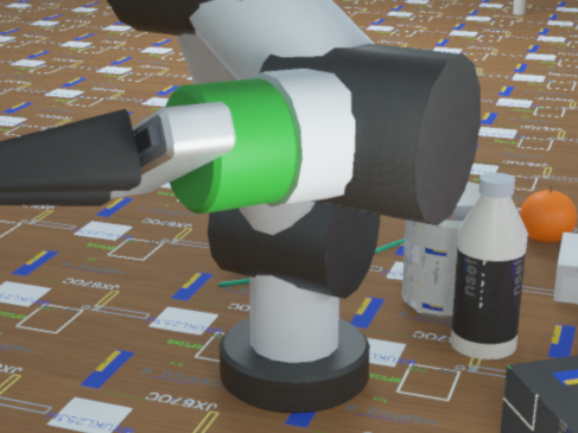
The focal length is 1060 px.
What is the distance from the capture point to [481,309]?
949mm

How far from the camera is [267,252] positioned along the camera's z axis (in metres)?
0.843

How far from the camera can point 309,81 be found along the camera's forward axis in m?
0.598

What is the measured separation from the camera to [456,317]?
3.191 feet

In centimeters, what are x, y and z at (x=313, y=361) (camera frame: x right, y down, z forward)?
(2.1, 12.1, 88.7)

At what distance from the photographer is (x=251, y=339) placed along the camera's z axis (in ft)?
2.990

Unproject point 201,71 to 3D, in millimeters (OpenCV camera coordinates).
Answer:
(-60, -99, 735)

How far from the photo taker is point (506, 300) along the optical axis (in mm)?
946

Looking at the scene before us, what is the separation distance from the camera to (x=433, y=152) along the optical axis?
1.976 ft

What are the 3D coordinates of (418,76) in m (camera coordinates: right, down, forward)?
(0.071, -0.077, 0.591)

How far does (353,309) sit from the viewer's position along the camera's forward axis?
1.062m

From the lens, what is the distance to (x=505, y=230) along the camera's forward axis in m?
0.927

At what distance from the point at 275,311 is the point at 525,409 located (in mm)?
217
